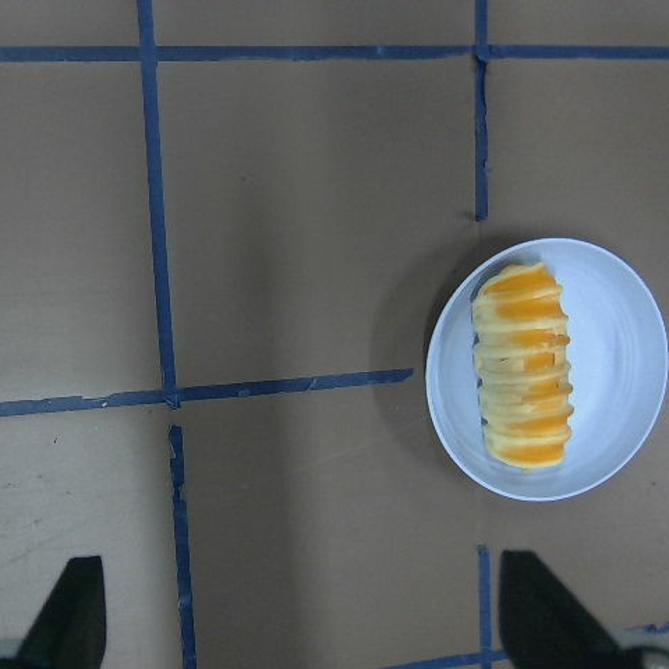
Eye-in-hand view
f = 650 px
Report the longest visible dimension of the bread. Report lengths in inches.
5.8

Give me the depth of the bread. Report lengths in inches.
18.1

